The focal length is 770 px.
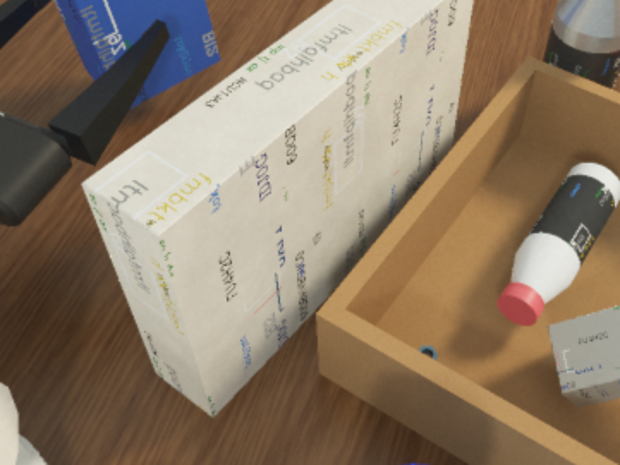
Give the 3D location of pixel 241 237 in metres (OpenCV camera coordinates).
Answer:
(-0.037, 0.003, 0.424)

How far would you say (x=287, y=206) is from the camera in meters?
0.448

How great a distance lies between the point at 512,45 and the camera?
743 millimetres

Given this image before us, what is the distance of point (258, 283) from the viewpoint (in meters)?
0.468

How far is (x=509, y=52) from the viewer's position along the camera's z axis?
73.6 centimetres

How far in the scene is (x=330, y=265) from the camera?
0.541m

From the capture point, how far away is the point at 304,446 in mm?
498

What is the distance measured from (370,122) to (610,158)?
255 millimetres

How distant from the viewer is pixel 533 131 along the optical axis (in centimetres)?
65.2

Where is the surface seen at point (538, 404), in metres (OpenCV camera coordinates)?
(0.152, 0.114, 0.504)

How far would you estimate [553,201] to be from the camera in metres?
0.566

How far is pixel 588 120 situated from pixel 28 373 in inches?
18.03

